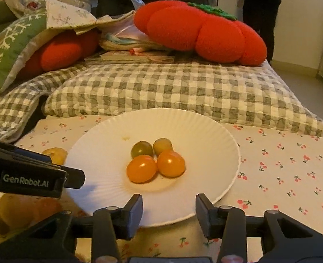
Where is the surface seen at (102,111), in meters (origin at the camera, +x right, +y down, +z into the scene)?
(-0.122, -0.042, 0.425)

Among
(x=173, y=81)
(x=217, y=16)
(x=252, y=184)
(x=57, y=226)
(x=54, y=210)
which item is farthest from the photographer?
(x=217, y=16)

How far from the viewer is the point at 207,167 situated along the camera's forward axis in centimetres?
24.7

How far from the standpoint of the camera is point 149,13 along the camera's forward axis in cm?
48.7

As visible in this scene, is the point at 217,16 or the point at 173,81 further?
the point at 217,16

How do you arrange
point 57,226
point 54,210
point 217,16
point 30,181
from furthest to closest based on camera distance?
point 217,16 > point 54,210 > point 30,181 > point 57,226

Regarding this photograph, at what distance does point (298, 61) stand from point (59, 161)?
2412 millimetres

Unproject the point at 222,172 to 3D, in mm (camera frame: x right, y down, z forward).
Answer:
(67, 44, 221)

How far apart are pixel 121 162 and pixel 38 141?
0.209 meters

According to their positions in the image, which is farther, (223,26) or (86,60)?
(86,60)

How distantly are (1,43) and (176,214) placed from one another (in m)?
0.627

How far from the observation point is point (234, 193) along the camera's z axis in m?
0.243

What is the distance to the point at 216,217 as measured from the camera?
9.6cm

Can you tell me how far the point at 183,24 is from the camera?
43.5 centimetres

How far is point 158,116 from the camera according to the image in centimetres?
33.3

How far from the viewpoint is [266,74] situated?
1.413 ft

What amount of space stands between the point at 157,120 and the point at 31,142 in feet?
0.853

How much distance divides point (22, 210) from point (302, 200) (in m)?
0.350

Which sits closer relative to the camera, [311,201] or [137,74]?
[311,201]

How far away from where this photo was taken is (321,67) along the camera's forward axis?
1.728 meters

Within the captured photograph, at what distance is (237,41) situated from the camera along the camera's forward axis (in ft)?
1.419

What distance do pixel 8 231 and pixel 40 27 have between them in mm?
529

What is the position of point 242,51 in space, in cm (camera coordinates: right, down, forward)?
(18.2, -18.7, 44.1)
